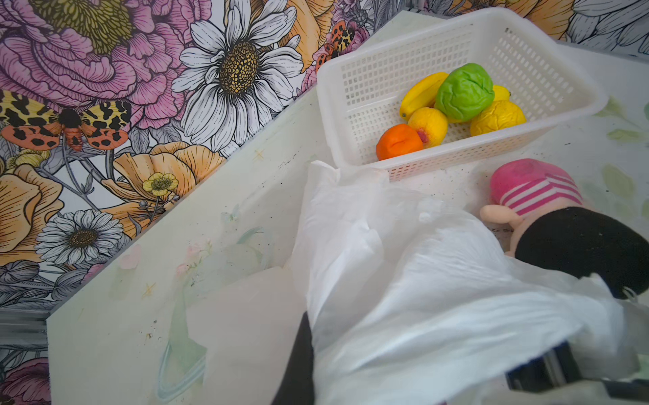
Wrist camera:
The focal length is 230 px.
[request] depth from camera for the spot at pixel (483, 349)
I need it in cm. Answer in JSON.
[reply] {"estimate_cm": 6.3}
[request] Now find how far the orange fruit at (399, 142) is from the spot at pixel (100, 255). I need it in cm. Answer in JSON.
[reply] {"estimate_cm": 65.7}
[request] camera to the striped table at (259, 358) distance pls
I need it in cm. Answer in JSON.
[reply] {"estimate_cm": null}
[request] How far off is the spot at pixel (145, 94) from whoever took this picture, in cm? Answer in JSON.
[reply] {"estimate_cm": 40.2}
[request] What's the depth to the green fruit, in cm? Answer in JSON.
[reply] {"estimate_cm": 33.6}
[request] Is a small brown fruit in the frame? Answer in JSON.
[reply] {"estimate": false}
